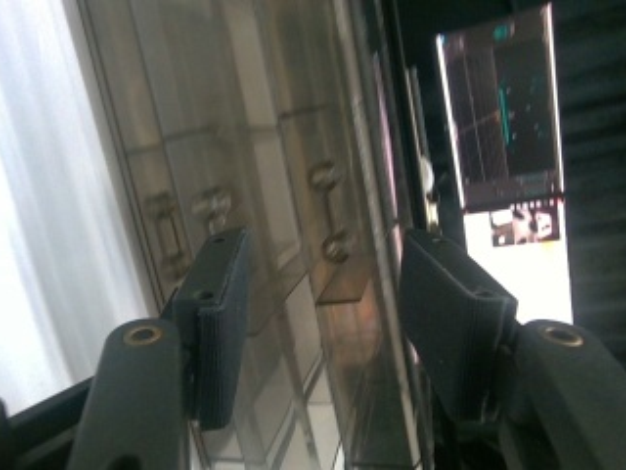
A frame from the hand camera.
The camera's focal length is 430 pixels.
Query: Are the camera and the surface at (132, 114) less than 25 centimetres apart?
Result: Yep
Query: Point to a small drawer knob.
Result: (339, 245)
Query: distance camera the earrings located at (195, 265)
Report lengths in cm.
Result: The camera can't see the earrings from here.
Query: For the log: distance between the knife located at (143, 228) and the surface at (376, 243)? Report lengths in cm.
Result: This image doesn't seem to have a knife in it.
Query: i need the depth for the surface at (137, 34)
Report lengths in cm.
Result: Looks like 15.2 centimetres.
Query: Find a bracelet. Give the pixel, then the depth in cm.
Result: This photo doesn't show any bracelet.
